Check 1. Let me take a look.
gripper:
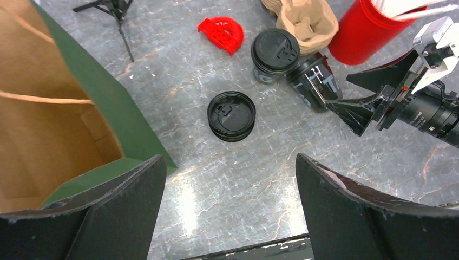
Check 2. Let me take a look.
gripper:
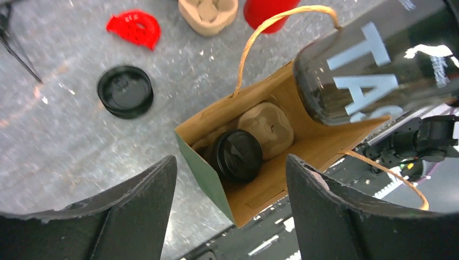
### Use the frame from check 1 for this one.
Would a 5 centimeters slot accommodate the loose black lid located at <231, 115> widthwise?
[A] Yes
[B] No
[B] No

